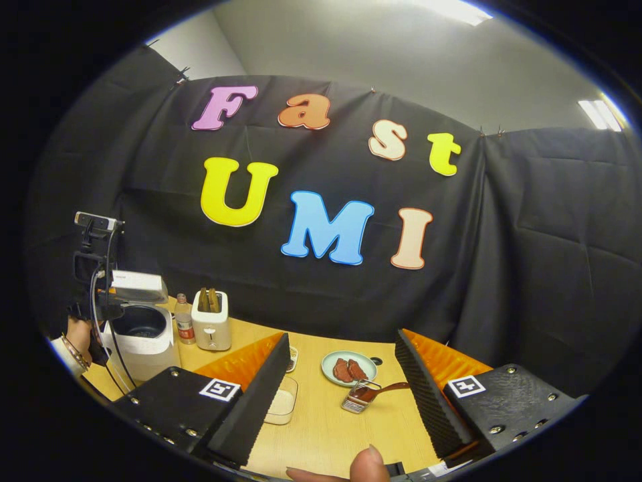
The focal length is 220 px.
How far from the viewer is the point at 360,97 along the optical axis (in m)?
0.830

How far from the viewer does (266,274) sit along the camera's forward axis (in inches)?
35.66

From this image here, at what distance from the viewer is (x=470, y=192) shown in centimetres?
91.4

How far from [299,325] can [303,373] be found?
356 millimetres

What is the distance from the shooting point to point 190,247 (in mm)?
854

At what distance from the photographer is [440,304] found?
90.0 centimetres

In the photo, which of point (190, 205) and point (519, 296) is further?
point (190, 205)

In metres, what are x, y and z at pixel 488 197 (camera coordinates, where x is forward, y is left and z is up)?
(0.843, -0.855, 0.263)

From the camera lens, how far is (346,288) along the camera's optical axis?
3.050 feet

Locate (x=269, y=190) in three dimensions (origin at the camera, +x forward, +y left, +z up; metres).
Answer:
(0.850, 0.213, 0.235)

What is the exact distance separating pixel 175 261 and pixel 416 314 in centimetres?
120.9

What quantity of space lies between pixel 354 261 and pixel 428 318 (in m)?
0.515

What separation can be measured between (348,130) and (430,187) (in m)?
0.488

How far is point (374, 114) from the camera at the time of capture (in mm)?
845

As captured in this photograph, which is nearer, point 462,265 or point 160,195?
point 160,195

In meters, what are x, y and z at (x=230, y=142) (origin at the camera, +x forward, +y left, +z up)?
(0.799, 0.408, 0.487)

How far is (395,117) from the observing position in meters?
0.858

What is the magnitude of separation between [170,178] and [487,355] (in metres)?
1.668

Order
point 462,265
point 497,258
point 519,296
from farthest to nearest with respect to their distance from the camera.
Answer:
point 462,265, point 497,258, point 519,296

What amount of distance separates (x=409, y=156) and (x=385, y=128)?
19.6 cm

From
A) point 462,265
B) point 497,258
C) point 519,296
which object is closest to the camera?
point 519,296

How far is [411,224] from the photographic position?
2.977 feet
